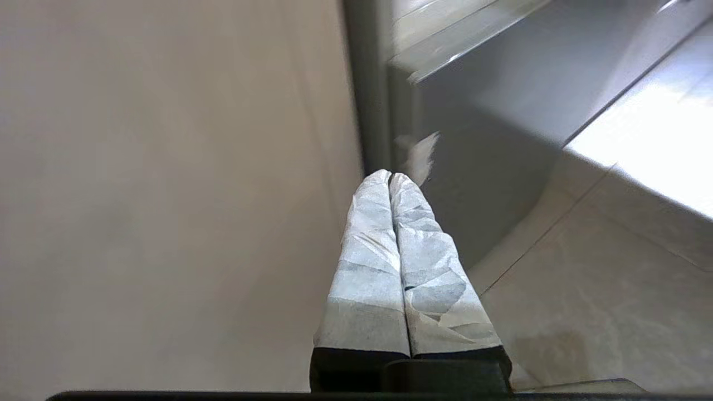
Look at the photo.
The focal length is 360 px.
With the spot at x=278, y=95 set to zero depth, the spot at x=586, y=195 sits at 86.1 centimeters.
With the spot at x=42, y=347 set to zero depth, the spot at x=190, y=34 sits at -10.4 centimeters.
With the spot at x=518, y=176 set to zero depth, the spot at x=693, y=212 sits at 29.9 centimeters.
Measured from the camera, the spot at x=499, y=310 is 107.8 centimeters away.
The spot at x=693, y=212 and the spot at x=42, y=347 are 165.9 centimeters apart.
